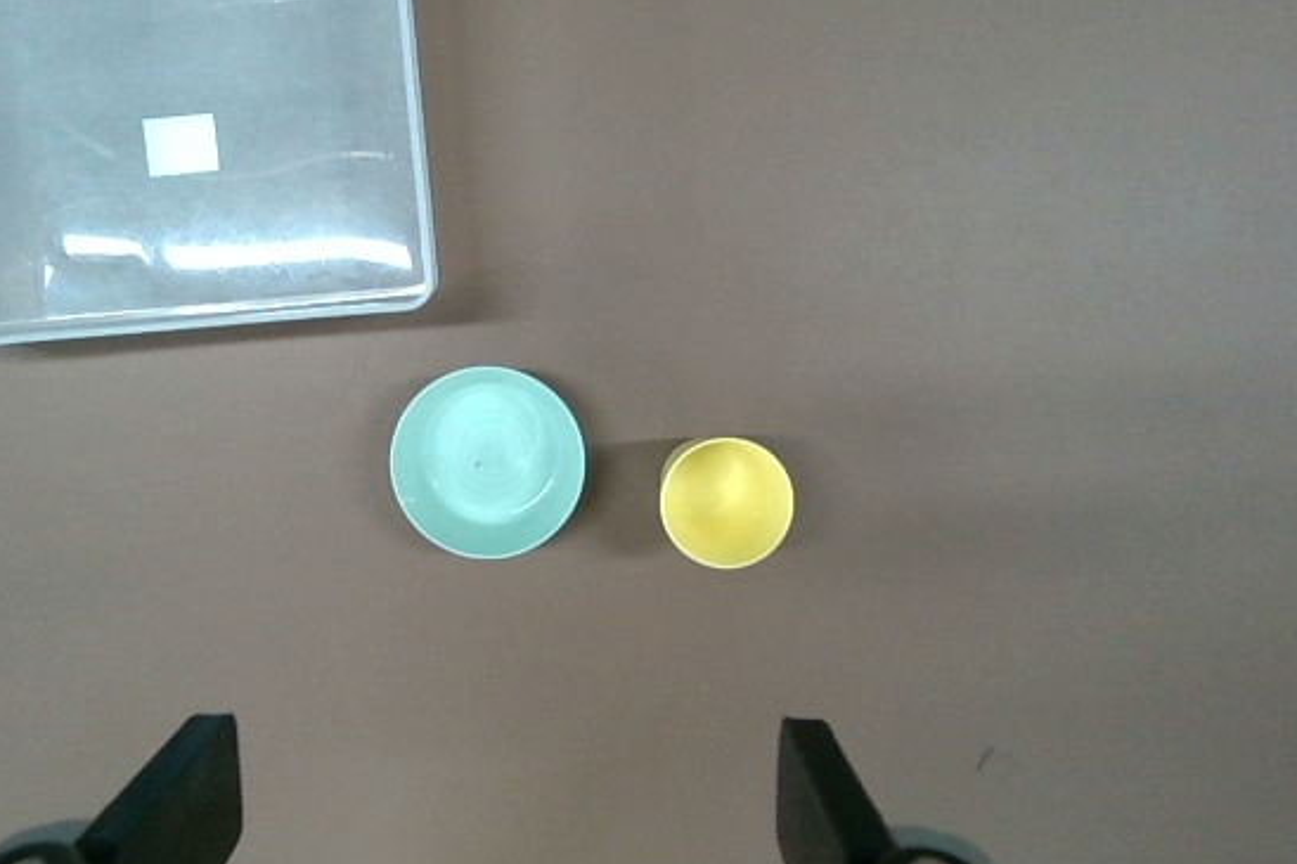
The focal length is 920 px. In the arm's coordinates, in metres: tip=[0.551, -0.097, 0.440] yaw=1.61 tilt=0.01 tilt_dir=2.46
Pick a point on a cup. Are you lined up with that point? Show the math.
Cup: pixel (725, 488)
Going straight down, the gripper lands at: (545, 470)
Offset right in the picture ~ 0.114 m
Offset up in the picture ~ -0.010 m
Picture right, in the arm's axes = (cos(yaw), sin(yaw)) = (cos(1.61), sin(1.61)) = (-0.039, 0.999)
Picture up, in the arm's axes = (-sin(yaw), cos(yaw)) = (-0.999, -0.039)
Move = offset right * picture right + offset up * picture up = 0.114 * (-0.039, 0.999) + (-0.010) * (-0.999, -0.039) = (0.006, 0.114) m
Goal = tip + move = (0.551, -0.097) + (0.006, 0.114) = (0.557, 0.017) m
Length of the move = sqrt(0.006**2 + 0.114**2) = 0.114 m
Lined up (within 0.02 m)? 0.114 >= 0.02, so no
